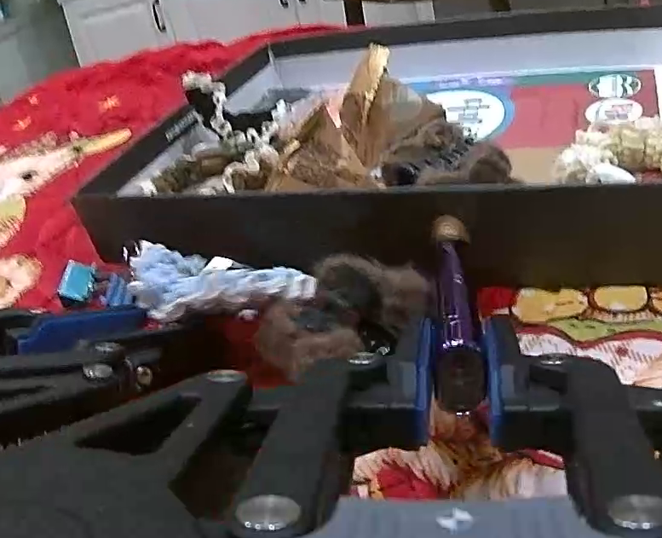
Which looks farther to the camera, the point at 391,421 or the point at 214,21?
the point at 214,21

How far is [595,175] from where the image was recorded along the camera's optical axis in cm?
22.0

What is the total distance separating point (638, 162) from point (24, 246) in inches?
13.61

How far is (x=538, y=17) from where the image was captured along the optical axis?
36.4cm

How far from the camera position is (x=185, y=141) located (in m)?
0.382

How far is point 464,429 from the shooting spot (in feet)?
0.582

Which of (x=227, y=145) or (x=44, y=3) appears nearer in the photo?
(x=227, y=145)

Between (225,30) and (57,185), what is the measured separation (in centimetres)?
164.0

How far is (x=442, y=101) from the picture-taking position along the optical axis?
0.362 meters

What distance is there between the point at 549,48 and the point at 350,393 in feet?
1.104

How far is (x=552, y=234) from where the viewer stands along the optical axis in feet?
0.667

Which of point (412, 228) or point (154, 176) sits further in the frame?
point (154, 176)

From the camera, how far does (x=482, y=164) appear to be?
0.763 ft

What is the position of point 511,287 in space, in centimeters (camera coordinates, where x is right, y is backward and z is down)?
(6.5, -22.4, 0.7)

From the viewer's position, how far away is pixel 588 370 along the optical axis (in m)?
0.091

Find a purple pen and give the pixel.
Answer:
(454, 300)

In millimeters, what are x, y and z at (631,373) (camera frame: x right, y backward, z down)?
(89, -176, 34)

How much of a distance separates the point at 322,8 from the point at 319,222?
5.672ft
